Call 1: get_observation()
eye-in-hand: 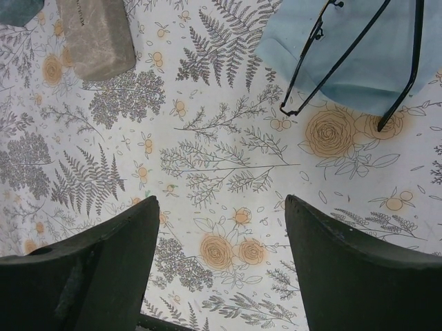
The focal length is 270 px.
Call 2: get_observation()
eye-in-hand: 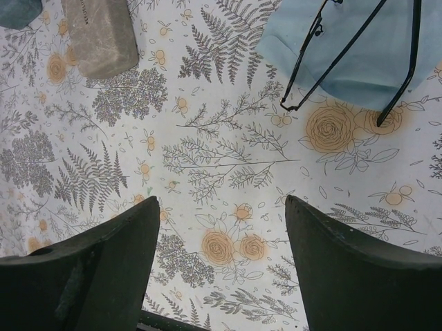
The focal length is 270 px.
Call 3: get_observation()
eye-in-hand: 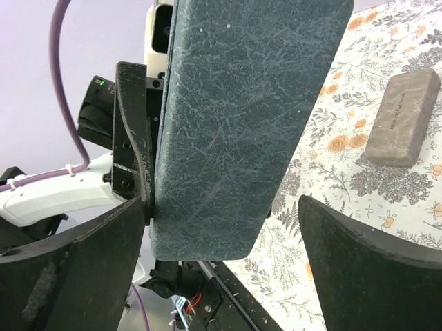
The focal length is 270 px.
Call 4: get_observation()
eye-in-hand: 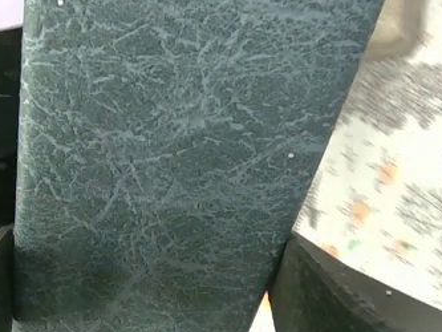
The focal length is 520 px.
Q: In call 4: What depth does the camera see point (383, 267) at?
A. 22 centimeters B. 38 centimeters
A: B
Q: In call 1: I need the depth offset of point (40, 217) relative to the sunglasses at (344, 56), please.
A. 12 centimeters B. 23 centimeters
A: B
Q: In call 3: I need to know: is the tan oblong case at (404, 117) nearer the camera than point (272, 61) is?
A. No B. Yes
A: A
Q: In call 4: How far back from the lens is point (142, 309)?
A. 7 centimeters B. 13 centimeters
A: B
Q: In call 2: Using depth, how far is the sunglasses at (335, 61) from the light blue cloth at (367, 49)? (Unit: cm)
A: 3 centimeters
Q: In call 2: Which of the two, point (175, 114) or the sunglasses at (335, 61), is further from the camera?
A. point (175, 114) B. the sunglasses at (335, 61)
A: A
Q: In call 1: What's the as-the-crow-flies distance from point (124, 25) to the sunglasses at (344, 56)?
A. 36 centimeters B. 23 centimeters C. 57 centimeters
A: B
